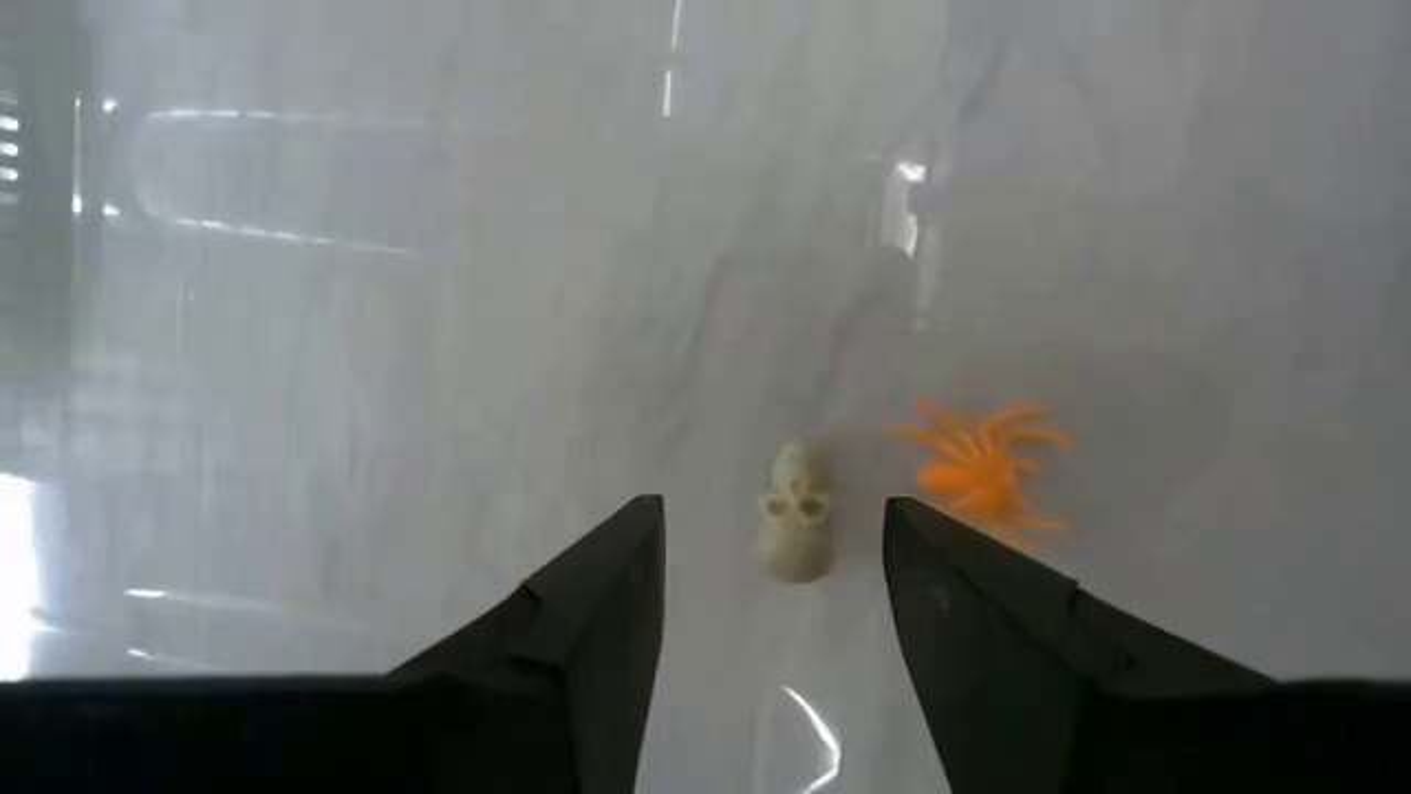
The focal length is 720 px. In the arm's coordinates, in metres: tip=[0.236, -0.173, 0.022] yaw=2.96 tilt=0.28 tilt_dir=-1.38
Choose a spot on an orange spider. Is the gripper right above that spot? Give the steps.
Orange spider: pixel (973, 473)
Where the gripper would land: (779, 494)
Error right in the image ≈ 0.035 m
Error up in the image ≈ 0.004 m
Image right, in the arm's axes = (cos(yaw), sin(yaw)) = (cos(2.96), sin(2.96)) = (-0.984, 0.181)
Image up, in the arm's axes = (-sin(yaw), cos(yaw)) = (-0.181, -0.984)
Move = error right × image right + error up × image up = 0.035 × (-0.984, 0.181) + 0.004 × (-0.181, -0.984) = (-0.035, 0.002) m
Goal = tip + move = (0.236, -0.173) + (-0.035, 0.002) = (0.201, -0.171) m
Distance to move = √((-0.035)² + 0.002²) = 0.035 m
Lined up (within 0.02 m)? 0.035 ≥ 0.02, so no
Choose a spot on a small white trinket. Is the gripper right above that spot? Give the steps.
Small white trinket: pixel (796, 506)
Where the gripper would land: (779, 494)
Error right in the image ≈ 0.003 m
Error up in the image ≈ -0.001 m
Image right, in the arm's axes = (cos(yaw), sin(yaw)) = (cos(2.96), sin(2.96)) = (-0.984, 0.181)
Image up, in the arm's axes = (-sin(yaw), cos(yaw)) = (-0.181, -0.984)
Move = error right × image right + error up × image up = 0.003 × (-0.984, 0.181) + (-0.001) × (-0.181, -0.984) = (-0.003, 0.002) m
Goal = tip + move = (0.236, -0.173) + (-0.003, 0.002) = (0.233, -0.171) m
Distance to move = √((-0.003)² + 0.002²) = 0.004 m
Lined up (within 0.02 m)? 0.004 < 0.02, so yes
